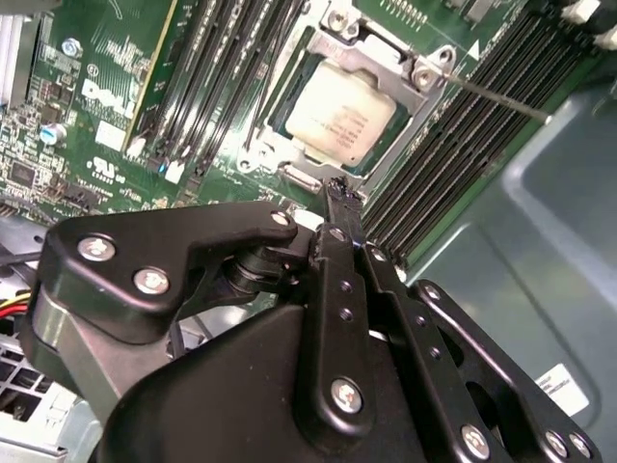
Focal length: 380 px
Point (89, 263) and the cpu cover near (386, 68): which of them is farther from the lens?
cpu cover near (386, 68)
Compute the norm of the vector from point (17, 20) to the cpu cover near (386, 68). Use inches. Number only.
6.2
Between point (89, 263) and point (405, 40), what's the distance? Use inches. Number only.
6.3
How far back from point (383, 447) is point (17, 20) along the optical axis? Use inches. Number only.
3.7
Point (420, 263) — depth? Use inches. Number only.
9.1
Which is closer: point (257, 414), point (358, 218)?
point (257, 414)
Estimate how far from the lens point (405, 40) is. Use inches. Number only.
6.7
Find the distance between point (420, 263) and point (383, 447). Use inches. Number only.
6.9
